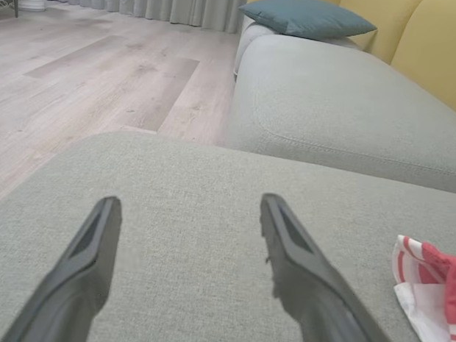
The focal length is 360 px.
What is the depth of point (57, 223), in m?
0.312
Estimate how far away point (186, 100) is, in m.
1.719
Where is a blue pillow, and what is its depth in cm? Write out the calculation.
Pixel: (297, 17)
Opposite edges: (240, 7), (374, 29)
Size in the image = √((374 − 240)² + (29 − 7)²) = 136 px
Physical size ≈ 65.4 cm
Depth = focal length × physical size ÷ size in the image = 360 × 65.4 ÷ 136 = 173.1 cm
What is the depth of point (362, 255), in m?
0.310
